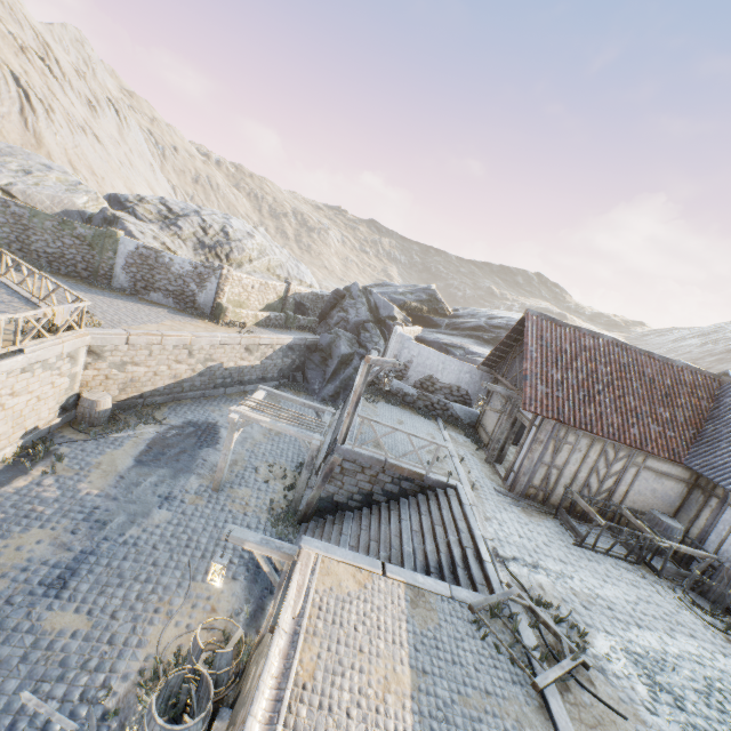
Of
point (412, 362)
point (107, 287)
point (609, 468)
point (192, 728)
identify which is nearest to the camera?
point (192, 728)

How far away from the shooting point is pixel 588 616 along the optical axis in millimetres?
7793

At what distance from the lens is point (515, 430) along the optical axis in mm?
13922

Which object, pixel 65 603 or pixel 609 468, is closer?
pixel 65 603

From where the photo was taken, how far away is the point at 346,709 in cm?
464

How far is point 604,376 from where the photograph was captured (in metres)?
12.8

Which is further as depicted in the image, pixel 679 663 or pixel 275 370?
pixel 275 370

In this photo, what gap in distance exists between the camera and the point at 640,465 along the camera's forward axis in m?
11.7

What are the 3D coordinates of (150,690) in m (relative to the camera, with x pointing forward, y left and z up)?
(6.75, 3.98, -6.00)

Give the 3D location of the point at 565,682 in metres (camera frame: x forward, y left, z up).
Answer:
(6.05, -3.32, -5.25)

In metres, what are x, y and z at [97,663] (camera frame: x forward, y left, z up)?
(6.96, 5.10, -5.67)

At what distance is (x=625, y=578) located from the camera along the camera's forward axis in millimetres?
9672

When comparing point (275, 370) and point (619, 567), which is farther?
point (275, 370)

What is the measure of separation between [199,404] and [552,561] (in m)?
16.1

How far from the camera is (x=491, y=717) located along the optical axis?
5.14m

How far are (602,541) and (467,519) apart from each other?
458 centimetres

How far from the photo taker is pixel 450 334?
3075 centimetres

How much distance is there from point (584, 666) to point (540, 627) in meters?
0.79

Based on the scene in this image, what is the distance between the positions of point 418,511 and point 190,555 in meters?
6.51

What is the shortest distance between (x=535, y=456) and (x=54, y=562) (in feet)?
43.5

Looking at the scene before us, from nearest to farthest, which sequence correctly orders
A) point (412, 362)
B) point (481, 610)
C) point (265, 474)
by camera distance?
point (481, 610)
point (265, 474)
point (412, 362)

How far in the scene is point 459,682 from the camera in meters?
5.48

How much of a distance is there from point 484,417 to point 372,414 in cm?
535
